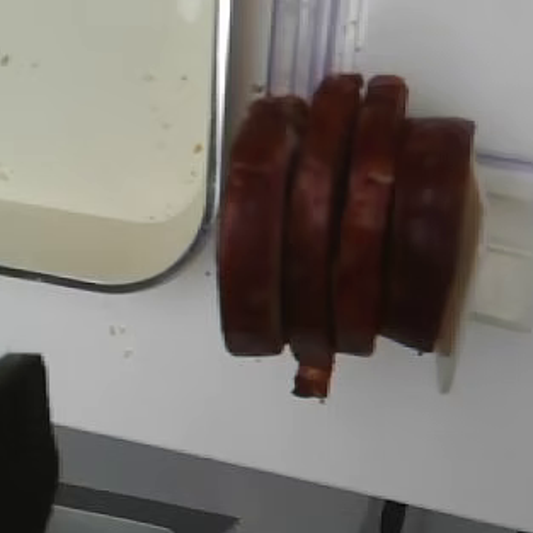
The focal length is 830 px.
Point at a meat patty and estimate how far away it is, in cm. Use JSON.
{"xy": [365, 225], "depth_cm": 15.1}
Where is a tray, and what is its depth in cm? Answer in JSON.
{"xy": [28, 131], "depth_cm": 22.7}
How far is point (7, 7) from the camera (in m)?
0.218
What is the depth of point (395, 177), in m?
0.152
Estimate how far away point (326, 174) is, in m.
0.151
